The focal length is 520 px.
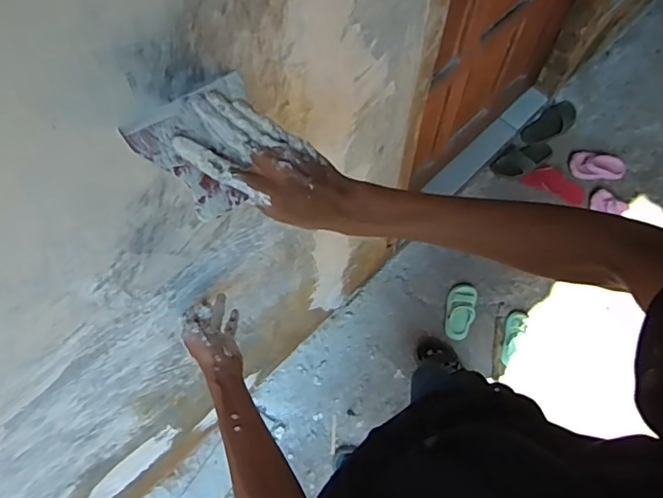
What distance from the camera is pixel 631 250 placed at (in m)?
0.44

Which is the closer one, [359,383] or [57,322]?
[57,322]

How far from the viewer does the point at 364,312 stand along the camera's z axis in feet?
5.34

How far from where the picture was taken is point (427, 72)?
0.83m

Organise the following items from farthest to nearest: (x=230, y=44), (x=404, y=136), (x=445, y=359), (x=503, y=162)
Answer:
(x=503, y=162) → (x=445, y=359) → (x=404, y=136) → (x=230, y=44)

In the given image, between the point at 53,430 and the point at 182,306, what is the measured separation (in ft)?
0.82

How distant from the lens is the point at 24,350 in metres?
0.56

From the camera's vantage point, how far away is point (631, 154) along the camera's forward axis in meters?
1.86

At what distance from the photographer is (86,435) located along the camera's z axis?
85.0cm

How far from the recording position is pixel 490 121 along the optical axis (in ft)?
5.63

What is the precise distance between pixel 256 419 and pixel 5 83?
0.42 metres

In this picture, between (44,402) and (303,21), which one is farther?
(44,402)

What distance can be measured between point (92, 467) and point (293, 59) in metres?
0.83

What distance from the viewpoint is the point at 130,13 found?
14.16 inches

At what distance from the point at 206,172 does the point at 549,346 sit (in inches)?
53.71

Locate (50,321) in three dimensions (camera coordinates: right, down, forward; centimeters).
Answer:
(-29.3, 7.5, 55.5)

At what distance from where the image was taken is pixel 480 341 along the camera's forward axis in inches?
63.75

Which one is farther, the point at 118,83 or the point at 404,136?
the point at 404,136

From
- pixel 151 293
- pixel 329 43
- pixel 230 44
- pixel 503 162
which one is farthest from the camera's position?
pixel 503 162

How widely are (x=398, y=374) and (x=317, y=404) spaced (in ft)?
0.85

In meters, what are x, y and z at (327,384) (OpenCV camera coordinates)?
(-0.012, 0.406, 1.586)

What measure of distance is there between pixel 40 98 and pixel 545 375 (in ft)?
5.00

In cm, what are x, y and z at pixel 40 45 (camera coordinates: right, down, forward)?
(-18.3, -12.8, 33.0)
